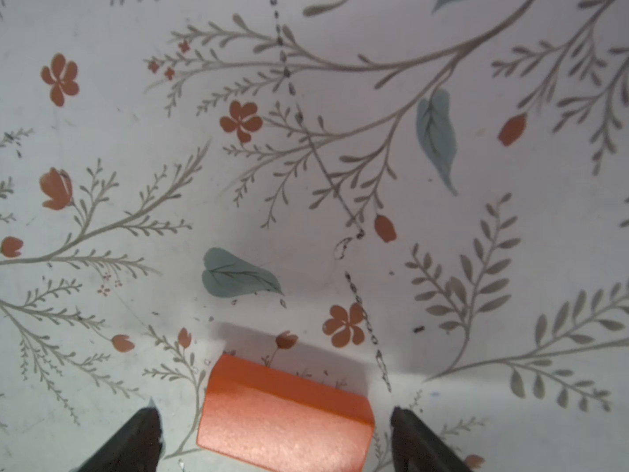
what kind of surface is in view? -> Pale surface with a leaf and flower print
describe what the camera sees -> An orange block sits between two dark gripper fingers at the bottom of the view, over a pale surface printed with branches, leaves and small reddish flowers.
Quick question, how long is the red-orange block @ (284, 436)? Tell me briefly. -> 6.0 cm end to end.
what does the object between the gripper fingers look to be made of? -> It looks like smooth plastic or painted wood, but it's hard to be certain.
